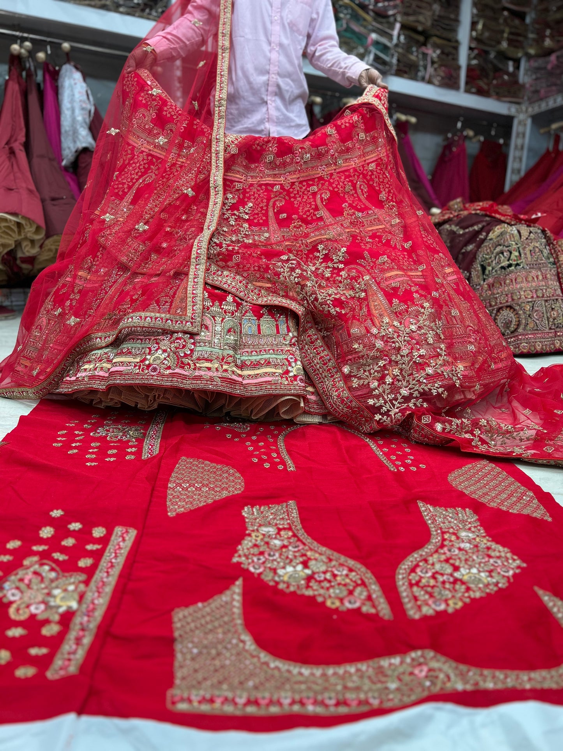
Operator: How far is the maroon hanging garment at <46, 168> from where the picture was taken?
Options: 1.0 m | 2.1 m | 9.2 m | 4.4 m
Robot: 4.4 m
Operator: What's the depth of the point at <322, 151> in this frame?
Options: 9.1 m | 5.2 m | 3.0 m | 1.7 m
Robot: 3.0 m
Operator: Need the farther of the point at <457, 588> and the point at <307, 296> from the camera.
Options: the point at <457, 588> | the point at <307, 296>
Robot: the point at <307, 296>
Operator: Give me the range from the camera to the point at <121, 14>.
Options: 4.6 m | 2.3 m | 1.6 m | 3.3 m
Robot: 4.6 m
